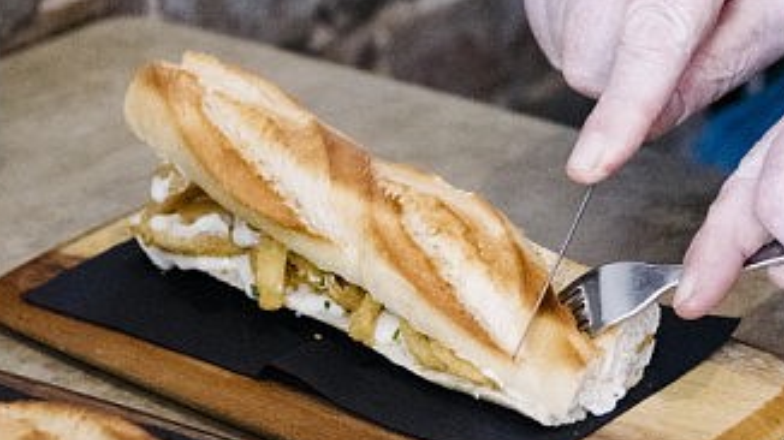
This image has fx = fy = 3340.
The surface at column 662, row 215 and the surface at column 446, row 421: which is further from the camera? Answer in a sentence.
I think the surface at column 662, row 215.

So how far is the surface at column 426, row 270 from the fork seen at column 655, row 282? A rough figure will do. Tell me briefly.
About 0.08 m.

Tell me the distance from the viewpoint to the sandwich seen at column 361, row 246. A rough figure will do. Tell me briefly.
Maybe 1.18 m.

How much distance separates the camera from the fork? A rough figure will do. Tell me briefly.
1.18 m or so.

